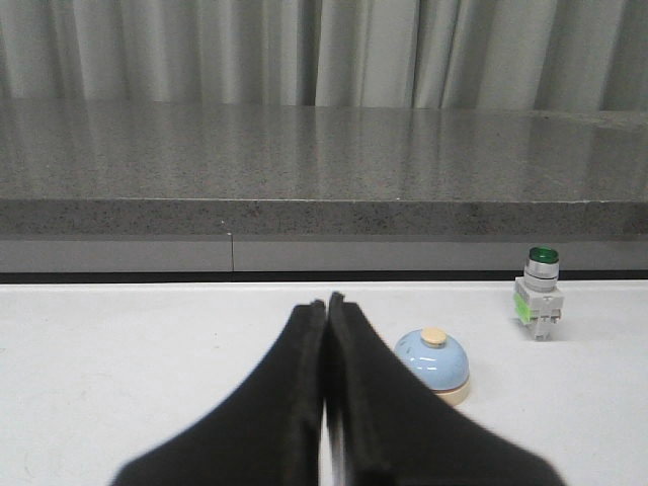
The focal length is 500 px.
Am I right that the surface at <612, 462> is closer to the camera than the surface at <541, 19>, or not? (Y/N) Y
Am I right that the bell at <432, 363> is closer to the camera than the surface at <151, 69>, or not? (Y/N) Y
Am I right that the surface at <124, 341> is closer to the camera than the surface at <341, 318>, or not? (Y/N) N
